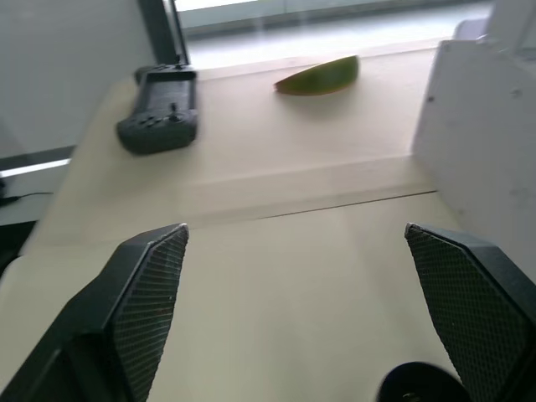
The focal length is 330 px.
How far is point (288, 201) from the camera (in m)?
0.321
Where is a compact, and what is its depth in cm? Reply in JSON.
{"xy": [418, 383], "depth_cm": 16.9}
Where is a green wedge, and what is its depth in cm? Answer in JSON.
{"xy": [318, 74], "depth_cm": 46.7}
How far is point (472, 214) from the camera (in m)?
0.267
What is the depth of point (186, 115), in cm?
41.2
